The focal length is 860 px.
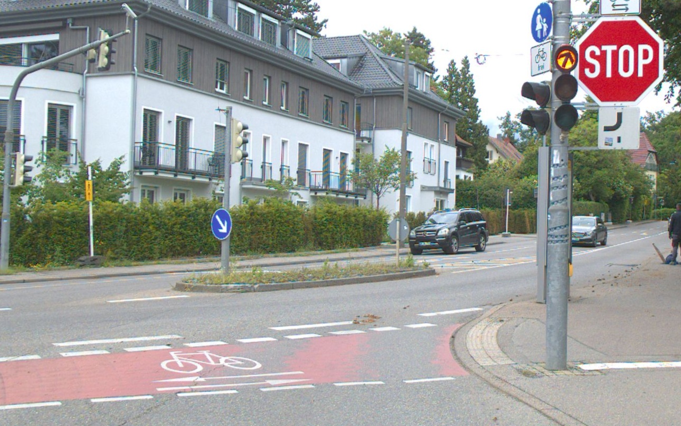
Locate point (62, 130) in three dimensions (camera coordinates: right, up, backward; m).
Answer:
(-11.49, 3.24, -36.66)

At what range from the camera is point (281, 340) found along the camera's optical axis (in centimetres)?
1071

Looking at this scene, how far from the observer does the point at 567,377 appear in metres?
8.32

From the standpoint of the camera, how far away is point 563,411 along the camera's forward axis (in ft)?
22.4

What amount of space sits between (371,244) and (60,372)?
31615 millimetres

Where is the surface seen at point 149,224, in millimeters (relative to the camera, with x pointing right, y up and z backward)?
(-6410, -364, -29553)

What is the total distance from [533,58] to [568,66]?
47 cm

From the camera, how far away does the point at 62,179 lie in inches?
1433

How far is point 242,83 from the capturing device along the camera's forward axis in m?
43.1

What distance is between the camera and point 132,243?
95.5 feet

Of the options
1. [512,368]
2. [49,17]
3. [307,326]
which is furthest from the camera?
[49,17]

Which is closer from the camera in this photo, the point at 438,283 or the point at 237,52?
the point at 438,283

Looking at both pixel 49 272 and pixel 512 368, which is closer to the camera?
pixel 512 368

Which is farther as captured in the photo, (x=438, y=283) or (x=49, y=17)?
(x=49, y=17)

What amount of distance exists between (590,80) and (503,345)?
3396 mm

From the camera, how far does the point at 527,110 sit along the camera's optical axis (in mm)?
8923

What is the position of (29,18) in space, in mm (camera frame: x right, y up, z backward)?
(-13319, 7966, -38206)

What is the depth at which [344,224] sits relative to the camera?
37849mm

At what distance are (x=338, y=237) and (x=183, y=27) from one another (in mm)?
11238

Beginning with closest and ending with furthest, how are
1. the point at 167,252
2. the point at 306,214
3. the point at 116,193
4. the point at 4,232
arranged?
the point at 4,232
the point at 167,252
the point at 116,193
the point at 306,214

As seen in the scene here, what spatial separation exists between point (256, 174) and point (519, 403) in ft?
123

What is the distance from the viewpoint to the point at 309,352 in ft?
32.0

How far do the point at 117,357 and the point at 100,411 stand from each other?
2580mm
